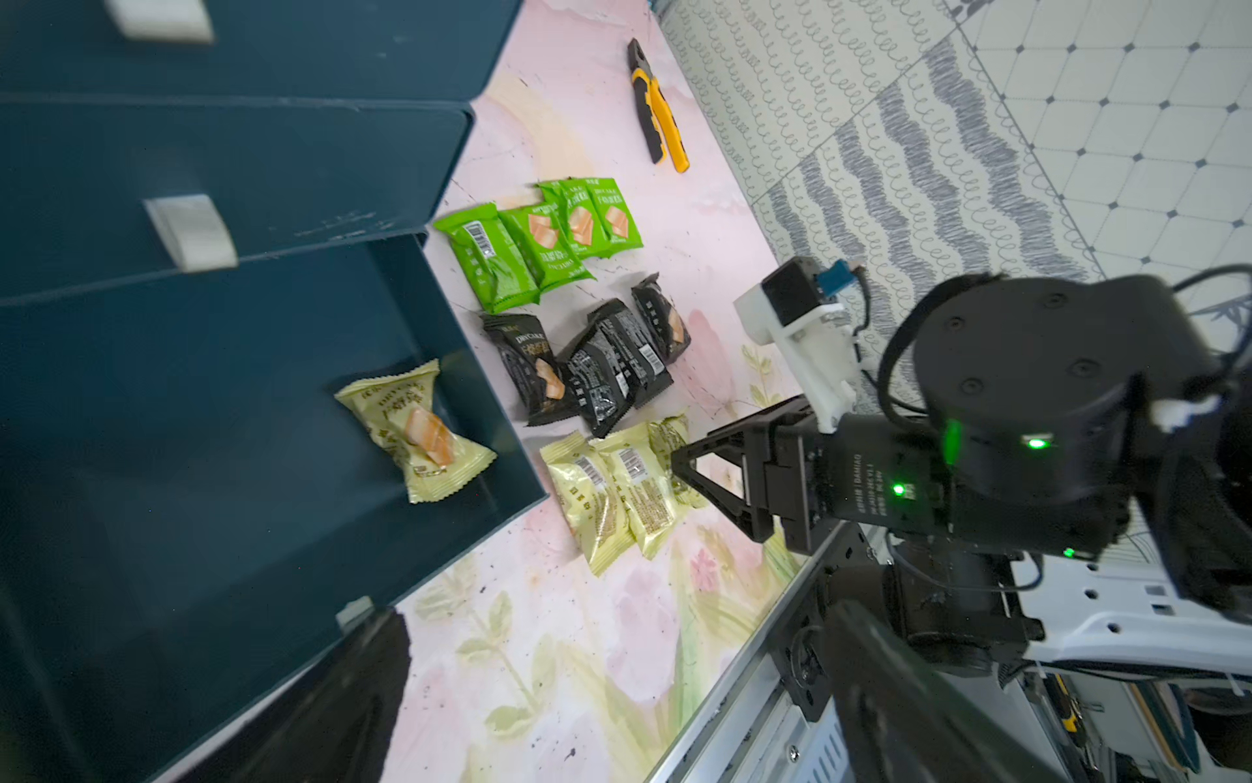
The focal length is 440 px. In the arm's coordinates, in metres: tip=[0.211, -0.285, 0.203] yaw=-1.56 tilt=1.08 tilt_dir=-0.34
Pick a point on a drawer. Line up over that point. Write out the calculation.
Drawer: at (203, 475)
Going straight down, the gripper lands at: (423, 637)
Offset right in the picture ≈ -0.111 m
Offset up in the picture ≈ 0.060 m
Picture right, in the arm's axes = (cos(yaw), sin(yaw)) = (cos(-1.56), sin(-1.56)) = (0.011, -1.000)
Picture up, in the arm's axes = (-sin(yaw), cos(yaw)) = (1.000, 0.011)
Move = offset right × picture right + offset up × picture up = -0.111 × (0.011, -1.000) + 0.060 × (1.000, 0.011) = (0.059, 0.112) m
Goal = tip + move = (0.211, -0.285) + (0.059, 0.112) = (0.270, -0.173) m
Distance to move = √(0.059² + 0.112²) = 0.127 m
Lined up already (within 0.02 m)? 0.127 ≥ 0.02, so no
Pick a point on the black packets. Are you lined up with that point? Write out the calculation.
Black packets: at (604, 366)
Going straight down, the gripper lands at: (423, 637)
Offset right in the picture ≈ 0.084 m
Offset up in the picture ≈ 0.163 m
Picture right, in the arm's axes = (cos(yaw), sin(yaw)) = (cos(-1.56), sin(-1.56)) = (0.011, -1.000)
Picture up, in the arm's axes = (-sin(yaw), cos(yaw)) = (1.000, 0.011)
Move = offset right × picture right + offset up × picture up = 0.084 × (0.011, -1.000) + 0.163 × (1.000, 0.011) = (0.164, -0.082) m
Goal = tip + move = (0.211, -0.285) + (0.164, -0.082) = (0.375, -0.367) m
Distance to move = √(0.164² + (-0.082)²) = 0.183 m
Lined up (within 0.02 m)? 0.183 ≥ 0.02, so no
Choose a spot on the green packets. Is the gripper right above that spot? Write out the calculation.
Green packets: at (542, 230)
Going straight down, the gripper lands at: (423, 637)
Offset right in the picture ≈ 0.029 m
Offset up in the picture ≈ 0.269 m
Picture right, in the arm's axes = (cos(yaw), sin(yaw)) = (cos(-1.56), sin(-1.56)) = (0.011, -1.000)
Picture up, in the arm's axes = (-sin(yaw), cos(yaw)) = (1.000, 0.011)
Move = offset right × picture right + offset up × picture up = 0.029 × (0.011, -1.000) + 0.269 × (1.000, 0.011) = (0.269, -0.026) m
Goal = tip + move = (0.211, -0.285) + (0.269, -0.026) = (0.480, -0.311) m
Distance to move = √(0.269² + (-0.026)²) = 0.270 m
Lined up (within 0.02 m)? 0.270 ≥ 0.02, so no
